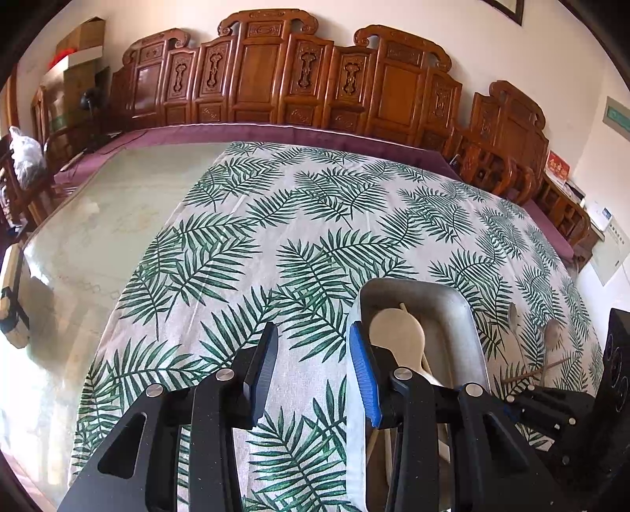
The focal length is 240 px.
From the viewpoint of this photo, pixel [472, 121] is 0.948 m away.
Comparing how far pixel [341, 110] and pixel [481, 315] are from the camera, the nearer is pixel [481, 315].
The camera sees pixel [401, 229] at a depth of 0.366 m.
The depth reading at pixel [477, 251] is 0.369 m.
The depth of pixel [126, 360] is 0.175 m.
